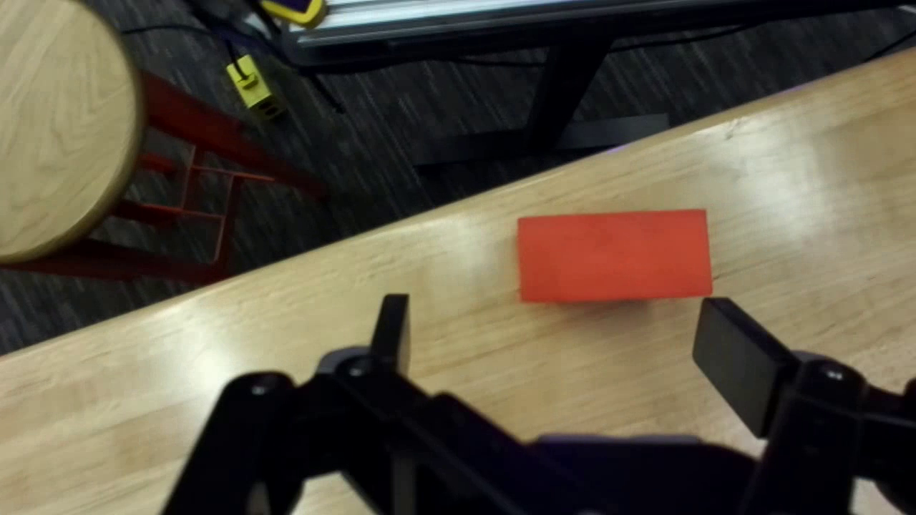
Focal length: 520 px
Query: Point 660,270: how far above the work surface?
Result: Its height is 4.3cm.
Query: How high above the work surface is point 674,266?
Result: It's 4.3cm up.
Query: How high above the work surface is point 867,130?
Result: It's 0.0cm up.
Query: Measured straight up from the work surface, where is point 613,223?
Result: It's 4.2cm up.
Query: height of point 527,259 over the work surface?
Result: Its height is 4.3cm.
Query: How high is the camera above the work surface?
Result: It's 27.0cm up.
